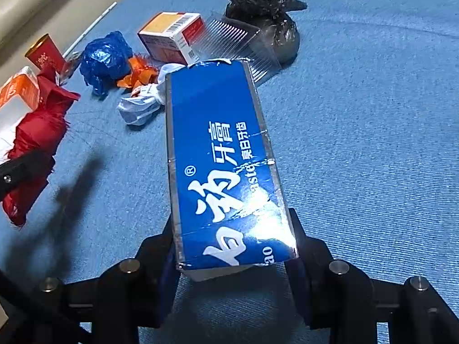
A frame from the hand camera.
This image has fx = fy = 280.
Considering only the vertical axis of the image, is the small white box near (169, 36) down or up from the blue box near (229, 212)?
up
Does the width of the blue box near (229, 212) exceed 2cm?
yes
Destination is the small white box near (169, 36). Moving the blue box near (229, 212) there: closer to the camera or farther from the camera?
farther
